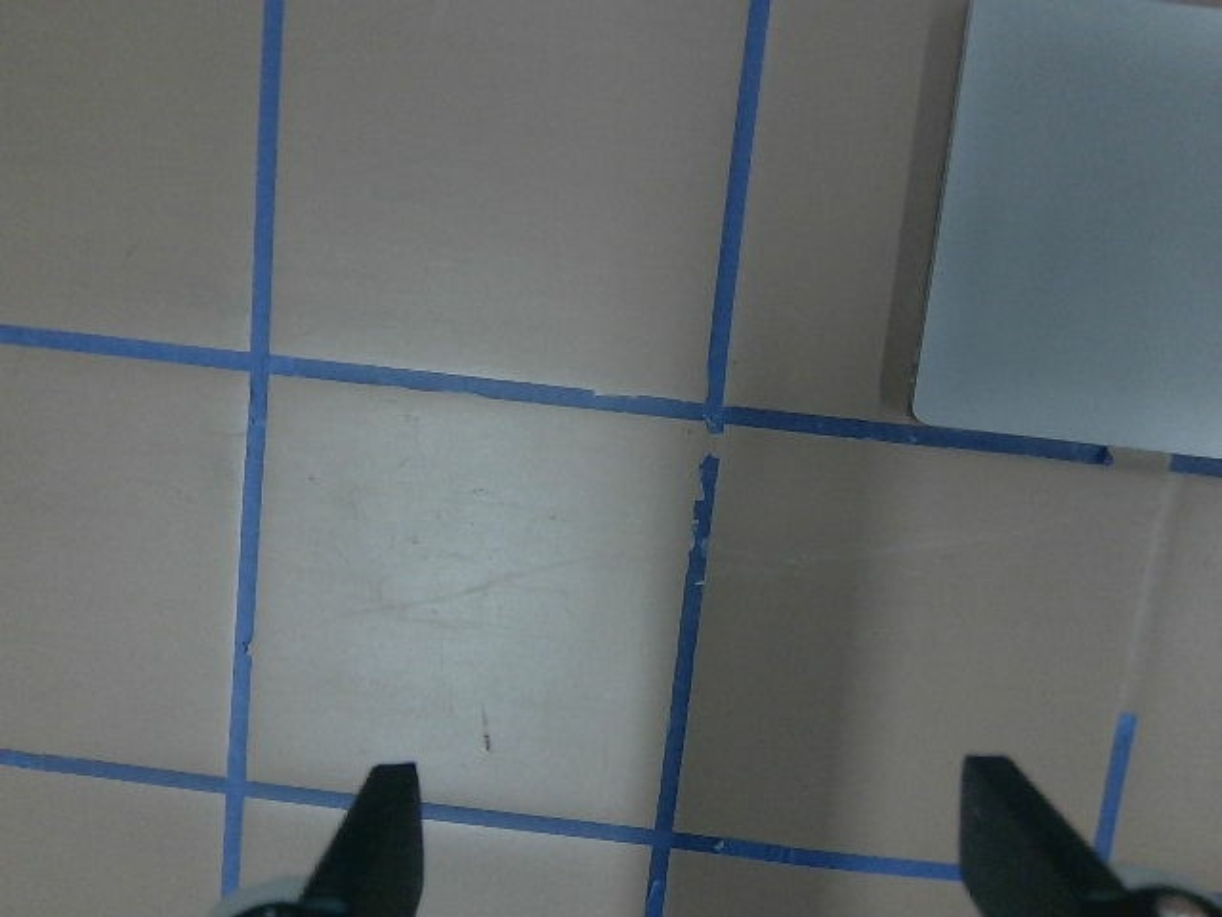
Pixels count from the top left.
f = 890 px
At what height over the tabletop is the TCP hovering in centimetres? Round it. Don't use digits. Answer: thirty-one centimetres
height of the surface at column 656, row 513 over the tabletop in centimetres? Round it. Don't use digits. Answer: zero centimetres
